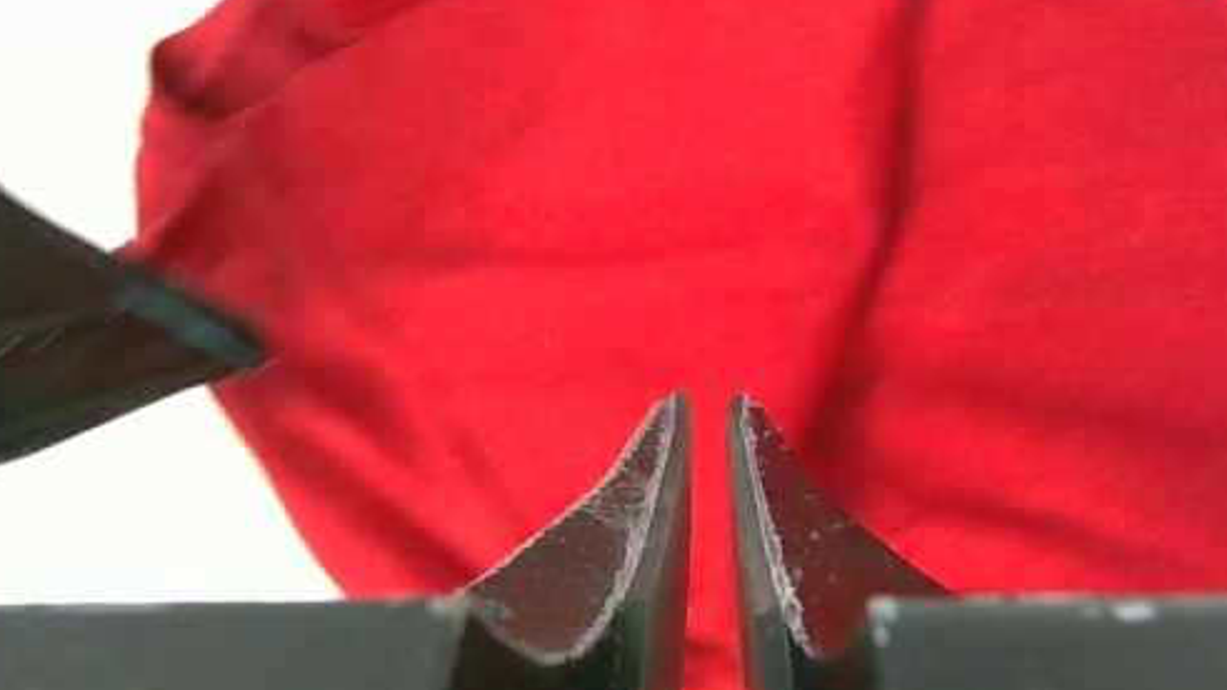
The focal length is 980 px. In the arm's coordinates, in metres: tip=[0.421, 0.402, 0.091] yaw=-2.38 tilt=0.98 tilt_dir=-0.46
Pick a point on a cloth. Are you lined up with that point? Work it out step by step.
Cloth: pixel (638, 76)
Where the gripper would land, going straight down: (851, 395)
Offset right in the image ~ -0.050 m
Offset up in the image ~ 0.072 m
Image right, in the arm's axes = (cos(yaw), sin(yaw)) = (cos(-2.38), sin(-2.38)) = (-0.724, -0.690)
Image up, in the arm's axes = (-sin(yaw), cos(yaw)) = (0.690, -0.724)
Move = offset right * image right + offset up * image up = -0.050 * (-0.724, -0.690) + 0.072 * (0.690, -0.724) = (0.086, -0.018) m
Target = tip + move = (0.421, 0.402) + (0.086, -0.018) = (0.507, 0.384) m
Length of the move = sqrt(0.086**2 + (-0.018)**2) = 0.088 m
Lined up (within 0.02 m)? 0.088 >= 0.02, so no
